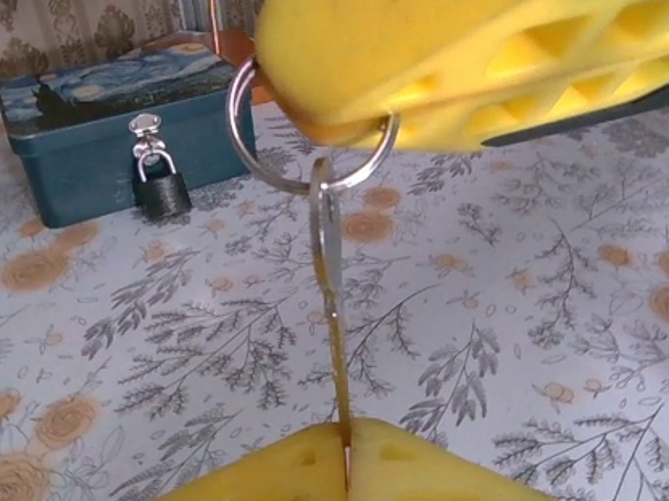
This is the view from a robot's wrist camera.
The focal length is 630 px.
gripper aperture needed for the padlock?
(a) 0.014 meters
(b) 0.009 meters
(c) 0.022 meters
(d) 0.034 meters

d

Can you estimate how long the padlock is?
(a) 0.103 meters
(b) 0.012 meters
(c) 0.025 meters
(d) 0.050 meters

d

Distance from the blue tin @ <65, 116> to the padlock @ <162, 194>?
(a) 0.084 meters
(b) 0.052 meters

a

